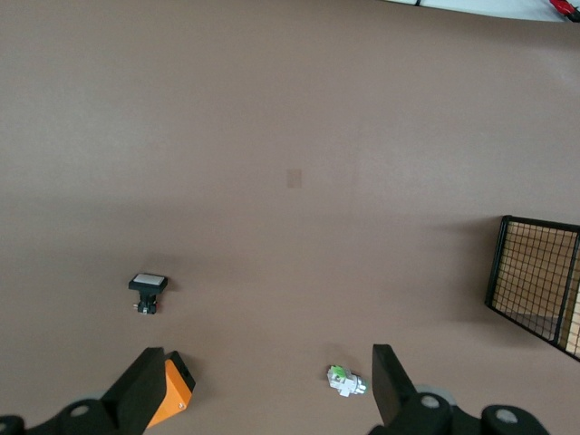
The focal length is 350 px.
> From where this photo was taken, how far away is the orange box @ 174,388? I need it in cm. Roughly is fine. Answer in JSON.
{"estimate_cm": 52}
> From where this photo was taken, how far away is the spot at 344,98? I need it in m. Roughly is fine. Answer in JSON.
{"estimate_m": 0.55}
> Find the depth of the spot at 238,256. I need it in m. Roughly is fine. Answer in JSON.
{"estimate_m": 0.57}
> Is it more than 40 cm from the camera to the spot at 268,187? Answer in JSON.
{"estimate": true}
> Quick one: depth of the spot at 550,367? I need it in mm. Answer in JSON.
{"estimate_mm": 614}
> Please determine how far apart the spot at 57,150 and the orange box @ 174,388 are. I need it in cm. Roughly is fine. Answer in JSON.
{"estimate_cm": 40}
